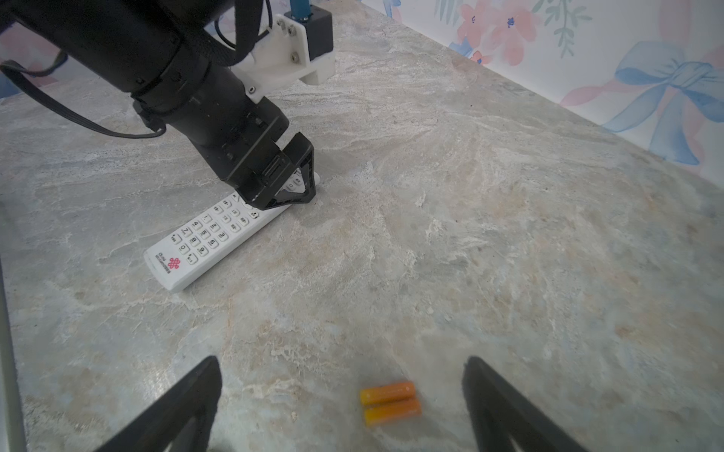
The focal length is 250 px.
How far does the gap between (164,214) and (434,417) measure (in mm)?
318

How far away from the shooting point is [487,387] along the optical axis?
0.078 meters

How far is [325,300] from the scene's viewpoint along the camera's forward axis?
9.31 inches

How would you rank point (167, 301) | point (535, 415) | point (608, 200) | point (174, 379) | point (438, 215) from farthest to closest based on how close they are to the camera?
point (608, 200) > point (438, 215) > point (167, 301) > point (174, 379) > point (535, 415)

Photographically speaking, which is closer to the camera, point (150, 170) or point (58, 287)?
point (58, 287)

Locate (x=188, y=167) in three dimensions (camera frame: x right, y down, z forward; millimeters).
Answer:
(-192, -69, 317)

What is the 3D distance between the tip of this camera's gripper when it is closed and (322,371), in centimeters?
12.8

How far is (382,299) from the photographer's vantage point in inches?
9.38

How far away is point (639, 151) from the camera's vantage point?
1.180 ft

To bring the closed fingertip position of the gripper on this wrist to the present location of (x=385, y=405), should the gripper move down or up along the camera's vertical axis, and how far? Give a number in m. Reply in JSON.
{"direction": "down", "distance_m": 0.075}

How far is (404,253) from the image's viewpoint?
265mm

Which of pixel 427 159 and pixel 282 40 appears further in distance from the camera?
pixel 427 159

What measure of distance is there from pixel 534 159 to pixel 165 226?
1.525 ft

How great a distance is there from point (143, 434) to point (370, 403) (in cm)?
16.4

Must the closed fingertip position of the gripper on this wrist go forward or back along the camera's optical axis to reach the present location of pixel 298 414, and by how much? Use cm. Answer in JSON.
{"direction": "forward", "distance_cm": 9.7}

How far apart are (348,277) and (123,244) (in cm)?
23.3

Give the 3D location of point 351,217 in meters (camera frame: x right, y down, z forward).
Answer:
(0.009, -0.009, 0.286)

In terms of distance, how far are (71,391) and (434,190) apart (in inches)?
14.85

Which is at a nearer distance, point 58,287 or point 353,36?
point 58,287

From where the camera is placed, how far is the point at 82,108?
37.3cm

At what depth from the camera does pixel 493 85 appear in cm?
43.7

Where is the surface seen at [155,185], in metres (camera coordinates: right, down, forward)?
(-0.220, -0.045, 0.300)

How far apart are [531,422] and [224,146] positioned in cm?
21.7

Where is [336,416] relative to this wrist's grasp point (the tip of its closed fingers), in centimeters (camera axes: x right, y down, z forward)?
(-0.3, 8.4, 9.7)

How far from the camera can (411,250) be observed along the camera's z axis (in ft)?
0.874

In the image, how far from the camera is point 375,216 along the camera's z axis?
0.944 ft

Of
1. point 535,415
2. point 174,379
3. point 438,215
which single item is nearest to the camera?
point 535,415
